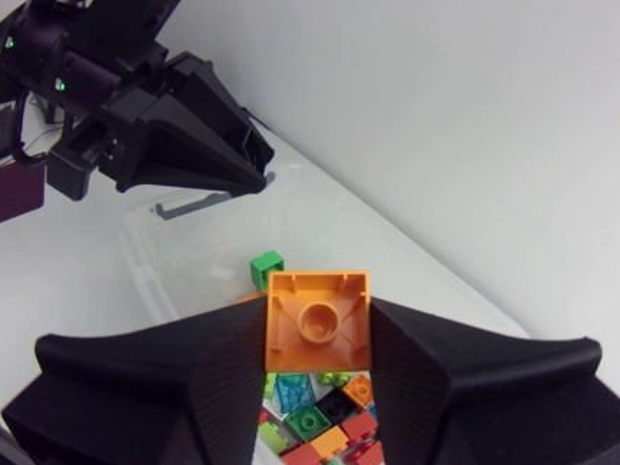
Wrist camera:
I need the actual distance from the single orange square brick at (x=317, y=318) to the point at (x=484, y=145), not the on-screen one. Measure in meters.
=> 0.414 m
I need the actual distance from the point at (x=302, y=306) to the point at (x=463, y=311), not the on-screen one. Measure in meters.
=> 0.416 m
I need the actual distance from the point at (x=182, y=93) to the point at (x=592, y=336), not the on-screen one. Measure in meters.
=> 0.567 m
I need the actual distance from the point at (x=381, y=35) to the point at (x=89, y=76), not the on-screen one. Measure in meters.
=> 0.481 m
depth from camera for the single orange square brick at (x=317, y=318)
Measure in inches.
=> 3.9 in
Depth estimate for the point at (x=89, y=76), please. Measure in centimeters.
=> 12.8 cm
